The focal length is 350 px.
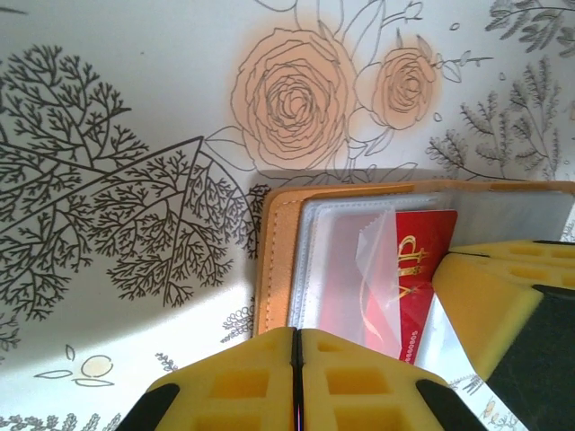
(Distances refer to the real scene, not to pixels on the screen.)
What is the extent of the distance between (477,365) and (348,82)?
0.10 m

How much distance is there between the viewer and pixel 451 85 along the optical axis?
0.13m

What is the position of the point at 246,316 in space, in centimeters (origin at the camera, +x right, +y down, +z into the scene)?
(-1.4, 3.3, 11.4)

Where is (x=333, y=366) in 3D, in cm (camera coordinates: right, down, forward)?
(0.9, 3.0, 6.9)

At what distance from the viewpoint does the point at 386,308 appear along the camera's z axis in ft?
0.42

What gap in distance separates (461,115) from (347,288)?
0.08 metres

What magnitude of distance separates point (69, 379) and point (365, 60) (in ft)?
0.40

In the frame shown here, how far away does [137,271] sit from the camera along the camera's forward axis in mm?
91

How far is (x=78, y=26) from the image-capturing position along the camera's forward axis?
0.229 ft

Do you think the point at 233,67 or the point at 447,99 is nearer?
the point at 233,67

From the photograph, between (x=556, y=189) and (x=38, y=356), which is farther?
(x=556, y=189)

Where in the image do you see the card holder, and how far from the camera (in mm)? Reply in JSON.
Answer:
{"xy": [271, 269], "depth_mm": 105}

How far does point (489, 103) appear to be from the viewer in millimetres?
140

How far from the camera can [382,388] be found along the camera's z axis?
6.4cm

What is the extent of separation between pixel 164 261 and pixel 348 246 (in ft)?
0.18

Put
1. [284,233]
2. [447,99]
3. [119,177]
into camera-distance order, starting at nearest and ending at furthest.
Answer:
1. [119,177]
2. [284,233]
3. [447,99]

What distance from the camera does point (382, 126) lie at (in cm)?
11.6

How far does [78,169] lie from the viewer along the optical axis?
7.8cm
